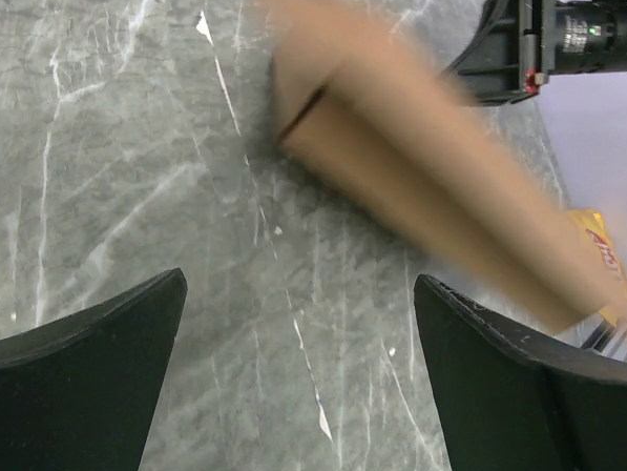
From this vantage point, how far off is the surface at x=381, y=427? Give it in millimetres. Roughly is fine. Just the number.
320
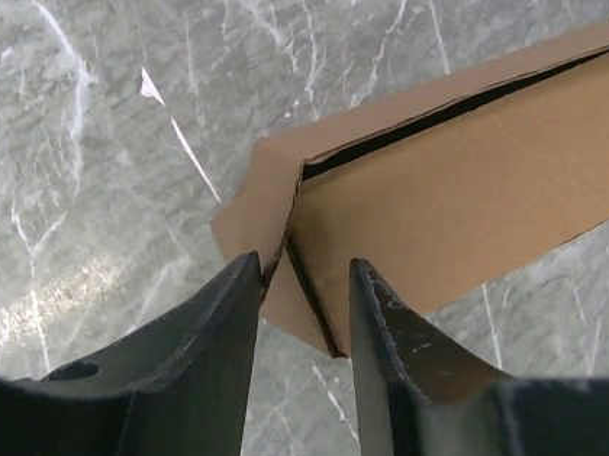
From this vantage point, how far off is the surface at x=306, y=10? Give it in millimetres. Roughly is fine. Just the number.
391
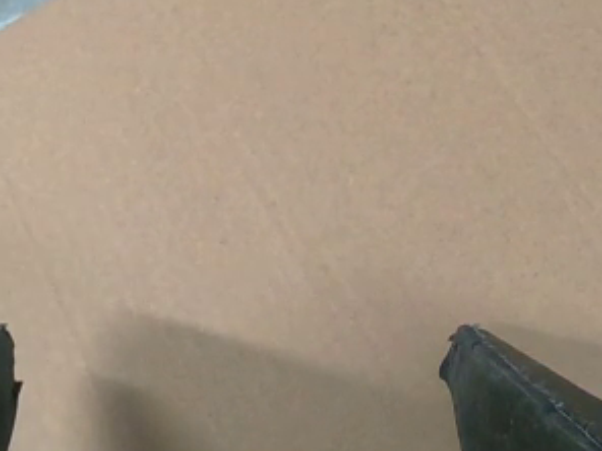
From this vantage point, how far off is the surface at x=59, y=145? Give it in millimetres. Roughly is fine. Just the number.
189
